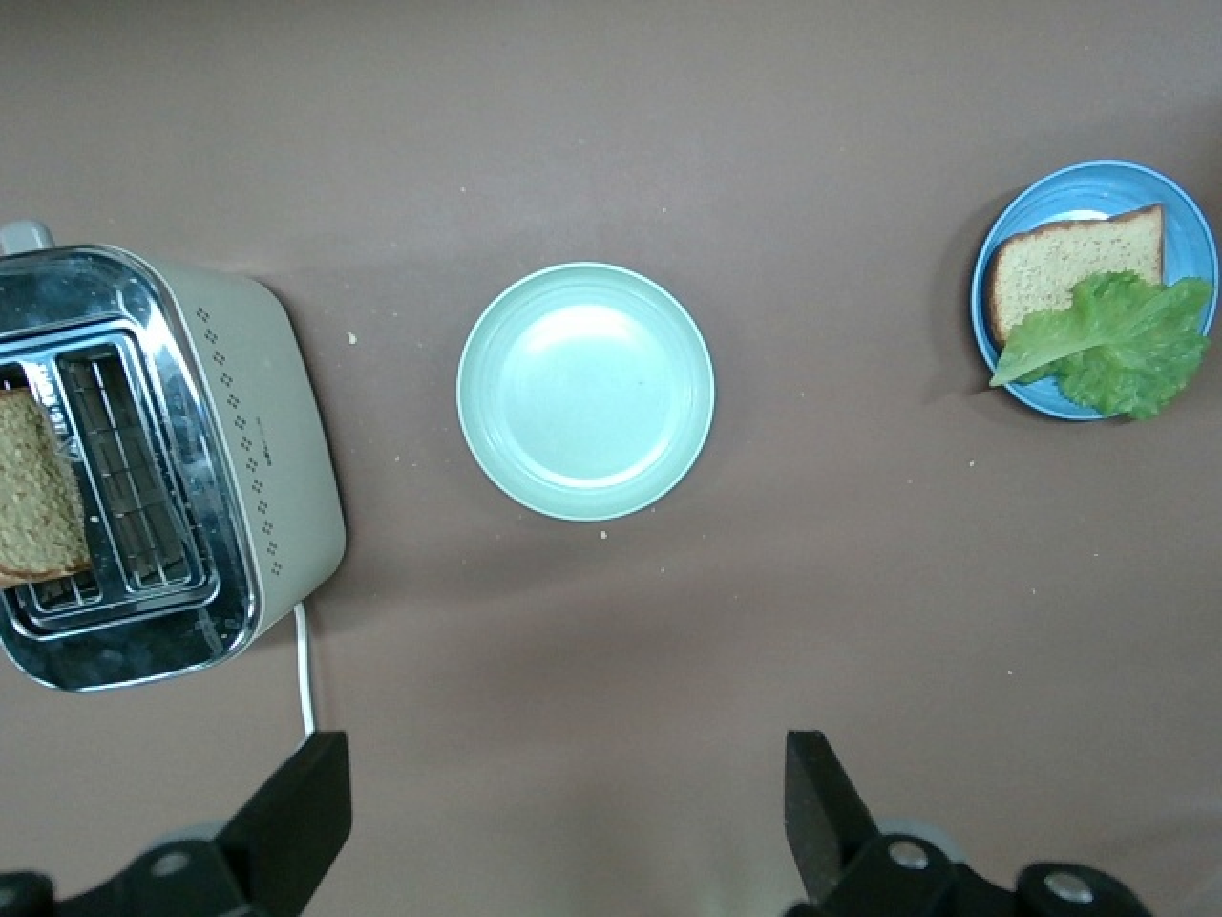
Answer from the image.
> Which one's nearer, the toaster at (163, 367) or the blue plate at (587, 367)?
toaster
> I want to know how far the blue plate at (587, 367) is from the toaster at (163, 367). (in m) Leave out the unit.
0.291
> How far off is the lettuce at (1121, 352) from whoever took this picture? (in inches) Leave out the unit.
22.4
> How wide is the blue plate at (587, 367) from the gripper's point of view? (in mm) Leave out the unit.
198
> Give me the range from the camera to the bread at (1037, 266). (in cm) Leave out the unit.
57.7
